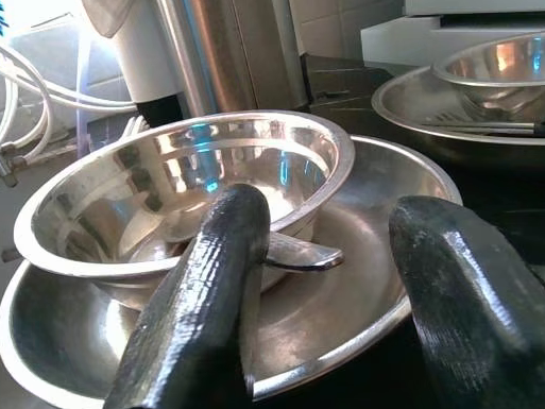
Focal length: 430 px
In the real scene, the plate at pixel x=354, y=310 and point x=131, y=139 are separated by 14 cm, point to point.
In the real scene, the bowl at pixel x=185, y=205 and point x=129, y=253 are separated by 4 cm, point to point.
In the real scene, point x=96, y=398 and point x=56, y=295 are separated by 8 cm, point to point.
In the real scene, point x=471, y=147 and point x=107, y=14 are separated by 36 cm, point to point.
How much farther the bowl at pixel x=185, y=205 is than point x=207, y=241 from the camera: 15 cm.
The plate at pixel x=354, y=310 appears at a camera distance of 17 cm.
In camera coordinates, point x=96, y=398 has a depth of 11 cm.
